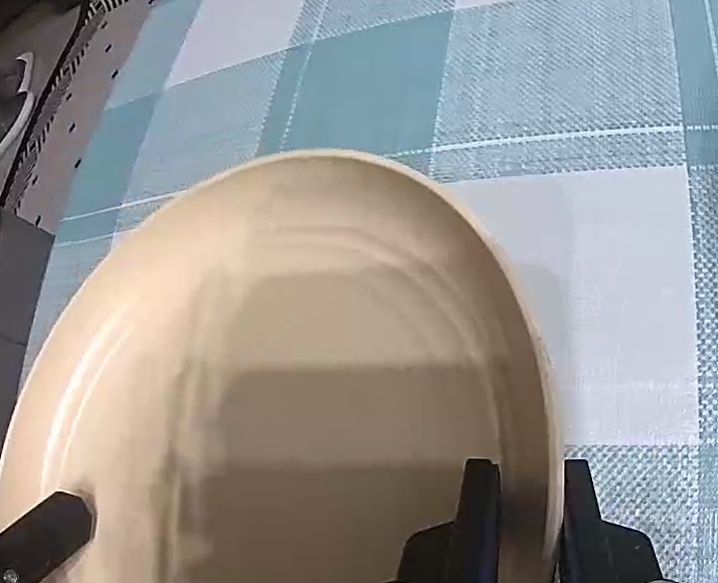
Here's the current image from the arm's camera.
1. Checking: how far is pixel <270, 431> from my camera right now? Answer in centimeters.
roughly 16.7 cm
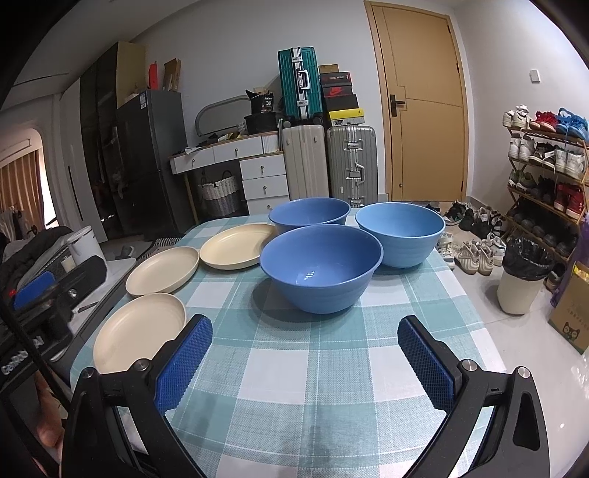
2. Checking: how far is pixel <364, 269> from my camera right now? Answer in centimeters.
roughly 32.2 cm
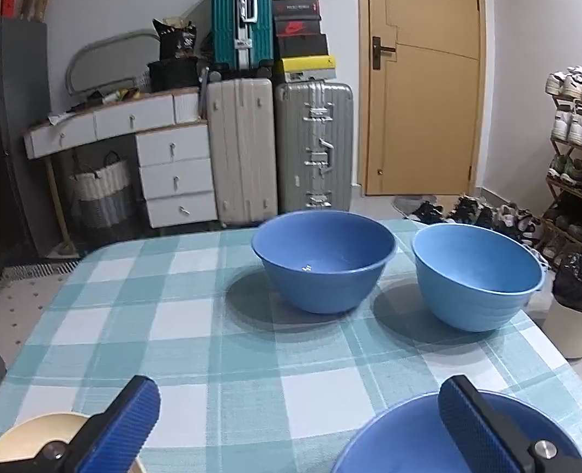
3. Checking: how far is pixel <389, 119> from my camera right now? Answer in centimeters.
roughly 197.3 cm
